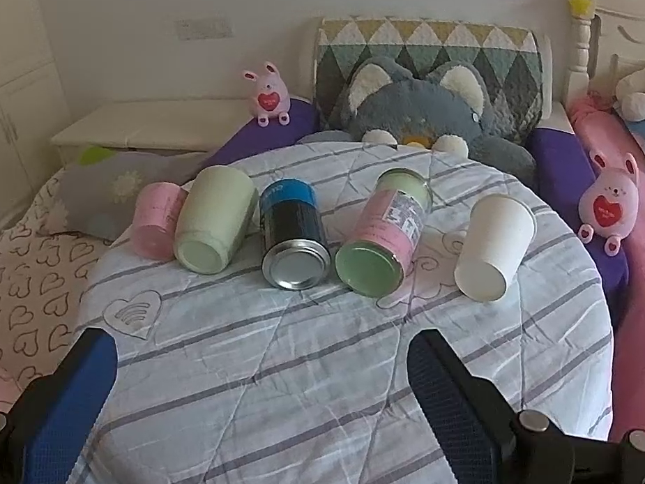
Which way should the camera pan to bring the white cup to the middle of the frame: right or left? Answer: Right.
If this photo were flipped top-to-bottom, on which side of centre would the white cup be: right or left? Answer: Right.
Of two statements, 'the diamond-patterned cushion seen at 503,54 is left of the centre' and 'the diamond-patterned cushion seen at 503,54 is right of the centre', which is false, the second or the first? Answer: The first.
